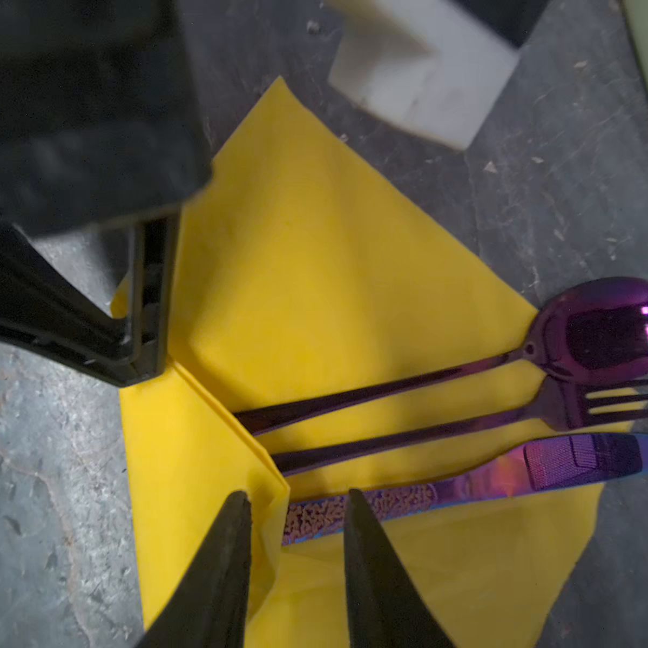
In this image, which way should the gripper move vertically to get closer to the purple spoon near column 603, row 336? Answer up or down.
Answer:
Up.
With the wrist camera held in place, toward which side should the fork near column 563, row 406 be moved to centre it horizontally in the image?
Answer:
Left.
From the camera's perspective, does the purple spoon near column 603, row 336 sit right or left of the hand?
Answer:
Right.
